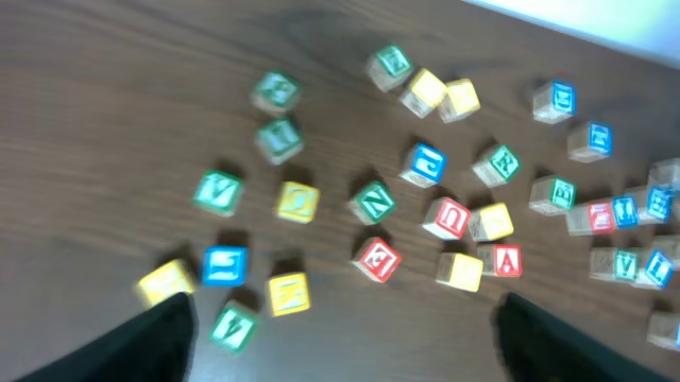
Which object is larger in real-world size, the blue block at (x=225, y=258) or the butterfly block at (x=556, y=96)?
the butterfly block
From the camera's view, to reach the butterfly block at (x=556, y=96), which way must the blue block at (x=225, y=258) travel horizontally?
right
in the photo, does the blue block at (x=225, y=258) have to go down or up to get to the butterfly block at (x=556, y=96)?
up
